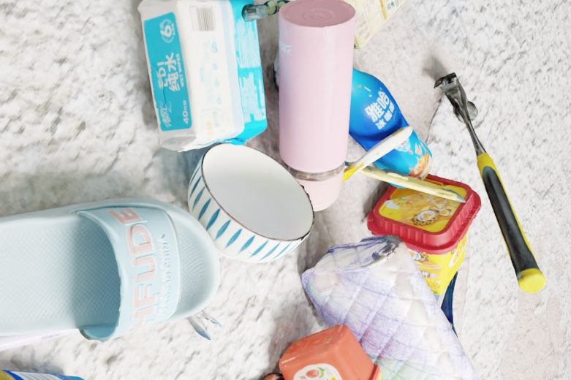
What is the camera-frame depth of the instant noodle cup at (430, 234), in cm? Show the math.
Edges: (388, 188), (463, 261)
Actual span parallel to the image plane ≈ 13.2 cm
Span in the image = √((463 - 388)² + (261 - 188)²) = 105 px
Focal length ≈ 670 px
Depth = focal length × actual span / span in the image = 670 × 13.2 / 105 = 84.2 cm
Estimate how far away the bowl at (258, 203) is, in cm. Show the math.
Edges: (187, 203), (311, 203)
Actual span parallel to the image plane ≈ 11.2 cm
Span in the image = 311 - 187 = 124 px
Depth = focal length × actual span / span in the image = 670 × 11.2 / 124 = 60.5 cm
